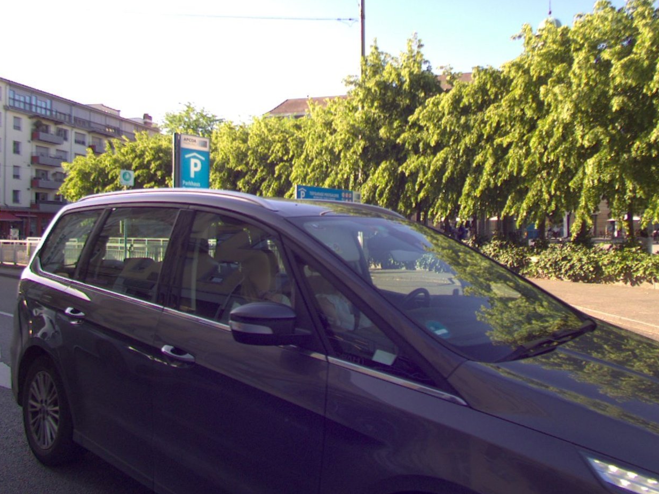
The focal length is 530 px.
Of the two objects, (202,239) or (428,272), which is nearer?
(202,239)

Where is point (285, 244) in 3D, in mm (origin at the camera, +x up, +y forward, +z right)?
(13, 2782, -230)

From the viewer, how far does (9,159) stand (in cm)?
5965

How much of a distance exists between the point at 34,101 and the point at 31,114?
1714mm

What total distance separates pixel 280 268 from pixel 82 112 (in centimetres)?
7678

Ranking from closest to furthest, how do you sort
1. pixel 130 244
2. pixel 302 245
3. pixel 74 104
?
pixel 302 245
pixel 130 244
pixel 74 104

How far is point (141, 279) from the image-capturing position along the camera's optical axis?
12.5ft

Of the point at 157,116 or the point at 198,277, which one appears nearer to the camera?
the point at 198,277

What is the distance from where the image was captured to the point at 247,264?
468 cm

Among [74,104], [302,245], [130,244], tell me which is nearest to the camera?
[302,245]

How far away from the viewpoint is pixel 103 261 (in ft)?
11.6

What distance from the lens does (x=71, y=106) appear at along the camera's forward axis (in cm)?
6832

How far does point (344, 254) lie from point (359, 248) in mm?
95

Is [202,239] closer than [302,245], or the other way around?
[302,245]

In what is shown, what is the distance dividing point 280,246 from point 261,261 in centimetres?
209

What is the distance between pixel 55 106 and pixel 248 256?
7276 cm

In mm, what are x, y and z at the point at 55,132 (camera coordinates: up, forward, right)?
(14235, 66230, -35130)

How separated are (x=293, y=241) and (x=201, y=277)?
1.72 m

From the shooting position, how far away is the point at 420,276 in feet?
11.3

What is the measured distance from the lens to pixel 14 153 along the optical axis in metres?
60.4

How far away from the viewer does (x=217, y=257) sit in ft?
9.92

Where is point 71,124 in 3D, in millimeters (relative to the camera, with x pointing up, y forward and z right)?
(15795, 68776, -34243)

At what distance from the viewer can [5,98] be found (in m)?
58.6
